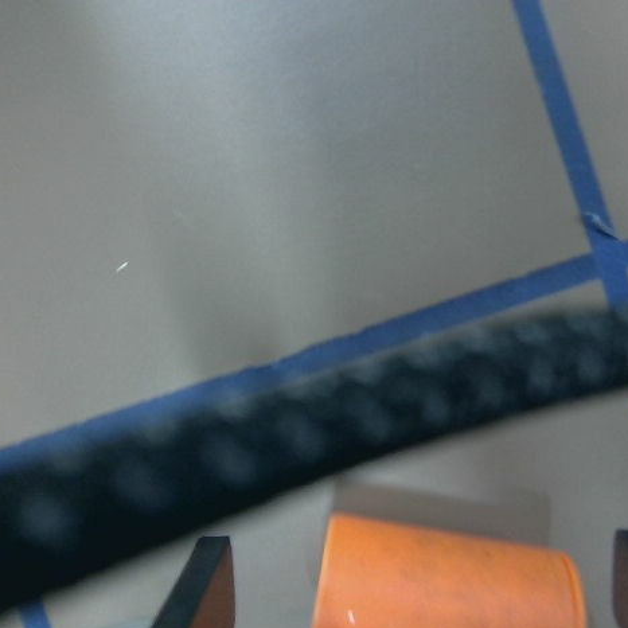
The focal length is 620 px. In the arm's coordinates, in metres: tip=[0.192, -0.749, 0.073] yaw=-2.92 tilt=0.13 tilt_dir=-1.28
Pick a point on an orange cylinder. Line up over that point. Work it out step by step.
Orange cylinder: pixel (447, 585)
Spot straight below the gripper: (407, 484)
Error right in the image ≈ 0.011 m
Error up in the image ≈ -0.021 m
Image right, in the arm's axes = (cos(yaw), sin(yaw)) = (cos(-2.92), sin(-2.92)) = (-0.976, -0.220)
Image up, in the arm's axes = (-sin(yaw), cos(yaw)) = (0.220, -0.976)
Move = error right * image right + error up * image up = 0.011 * (-0.976, -0.220) + (-0.021) * (0.220, -0.976) = (-0.015, 0.018) m
New position = tip + move = (0.192, -0.749) + (-0.015, 0.018) = (0.177, -0.731) m
Length of the move = sqrt((-0.015)^2 + 0.018^2) = 0.023 m
Lined up before the move (within 0.02 m)? 0.023 >= 0.02, so no
